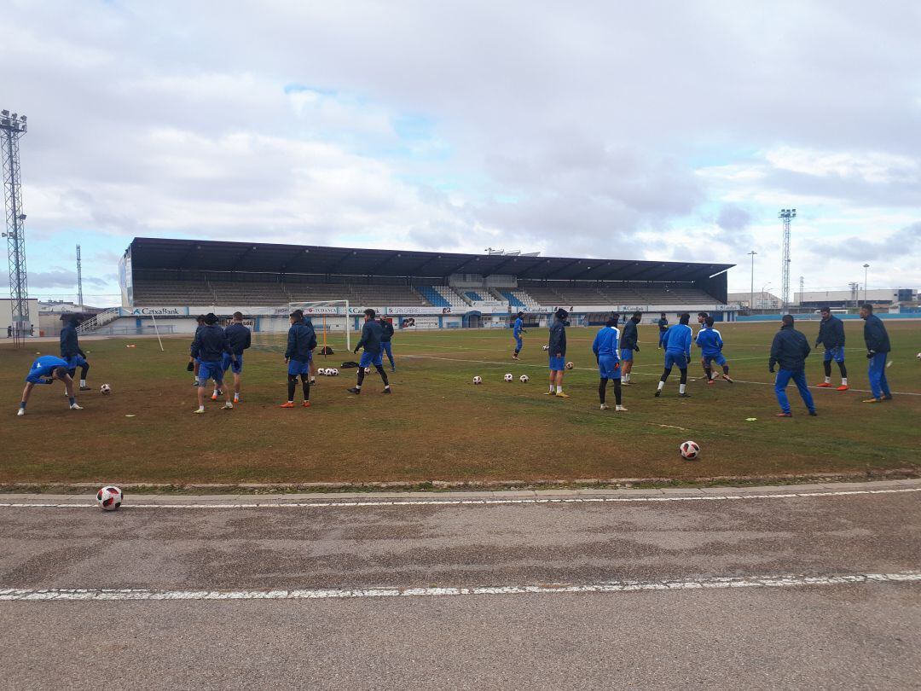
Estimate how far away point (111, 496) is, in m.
6.414
